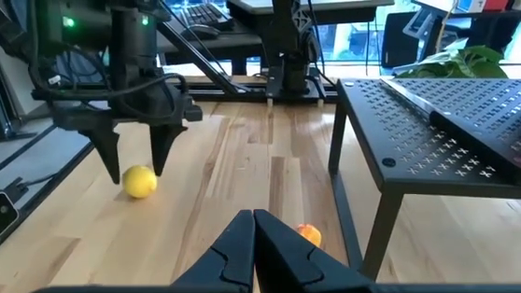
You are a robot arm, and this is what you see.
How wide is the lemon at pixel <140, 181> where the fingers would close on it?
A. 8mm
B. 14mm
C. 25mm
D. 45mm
D. 45mm

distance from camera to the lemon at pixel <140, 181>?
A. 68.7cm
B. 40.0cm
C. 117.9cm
B. 40.0cm

